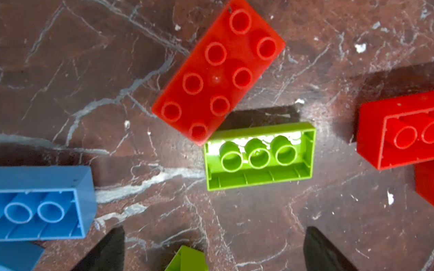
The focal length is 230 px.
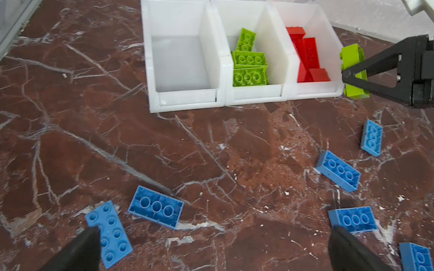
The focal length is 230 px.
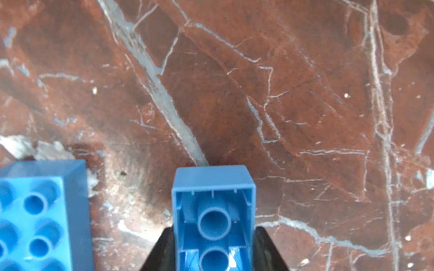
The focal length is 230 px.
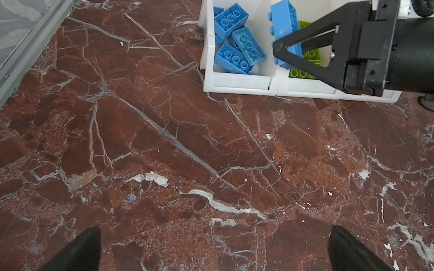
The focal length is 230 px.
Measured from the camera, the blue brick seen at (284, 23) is 237 mm away.
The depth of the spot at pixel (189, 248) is 303 mm.
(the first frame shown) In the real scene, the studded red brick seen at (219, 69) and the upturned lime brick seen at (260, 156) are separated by 60 mm, point to point.
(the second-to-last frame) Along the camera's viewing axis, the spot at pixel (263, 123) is 111 mm out.
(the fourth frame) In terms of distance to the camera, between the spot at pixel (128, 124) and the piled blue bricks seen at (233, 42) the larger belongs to the piled blue bricks seen at (233, 42).
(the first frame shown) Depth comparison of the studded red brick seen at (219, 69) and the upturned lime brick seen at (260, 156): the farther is the upturned lime brick.
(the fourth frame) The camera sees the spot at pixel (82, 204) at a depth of 289 mm.
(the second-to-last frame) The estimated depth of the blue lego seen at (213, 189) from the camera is 95 mm.
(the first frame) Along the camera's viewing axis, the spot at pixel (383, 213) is 185 mm out.
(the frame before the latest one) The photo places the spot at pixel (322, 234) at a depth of 127 mm.
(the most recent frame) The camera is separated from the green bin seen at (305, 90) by 379 mm.
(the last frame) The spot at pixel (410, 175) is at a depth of 419 mm.
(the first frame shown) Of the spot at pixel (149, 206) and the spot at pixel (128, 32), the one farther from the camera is the spot at pixel (149, 206).
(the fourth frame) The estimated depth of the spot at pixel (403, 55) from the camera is 175 mm.
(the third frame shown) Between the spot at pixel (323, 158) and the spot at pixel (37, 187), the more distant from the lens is the spot at pixel (323, 158).
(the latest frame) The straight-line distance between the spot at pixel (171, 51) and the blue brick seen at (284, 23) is 211 mm.
